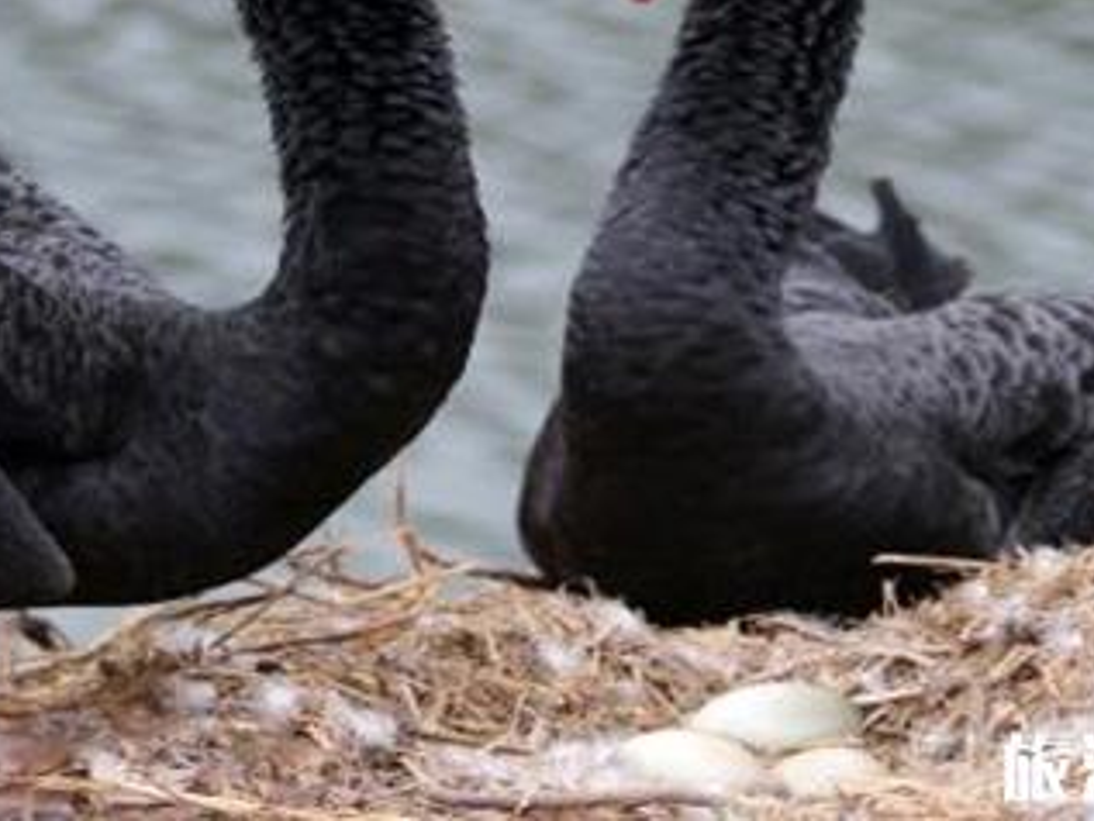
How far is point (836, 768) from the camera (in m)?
6.63
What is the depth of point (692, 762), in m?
6.62
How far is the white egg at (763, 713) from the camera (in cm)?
689.8
